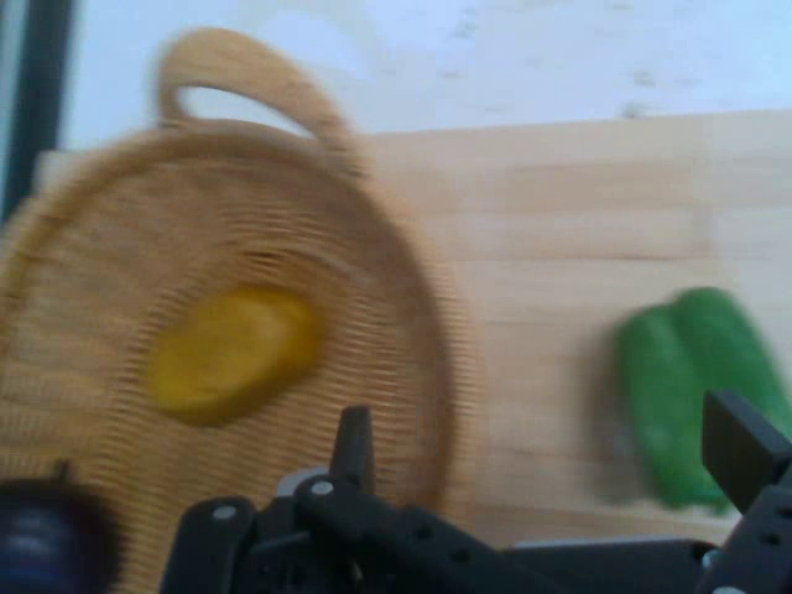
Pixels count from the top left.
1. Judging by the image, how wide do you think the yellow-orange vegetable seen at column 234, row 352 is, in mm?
About 61 mm.
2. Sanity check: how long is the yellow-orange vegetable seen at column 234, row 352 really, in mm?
About 88 mm.
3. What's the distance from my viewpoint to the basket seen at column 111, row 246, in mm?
About 406 mm.
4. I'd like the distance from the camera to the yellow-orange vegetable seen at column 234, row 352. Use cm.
About 34.8 cm.
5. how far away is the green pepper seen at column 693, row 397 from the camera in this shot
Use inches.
About 11.3 in.
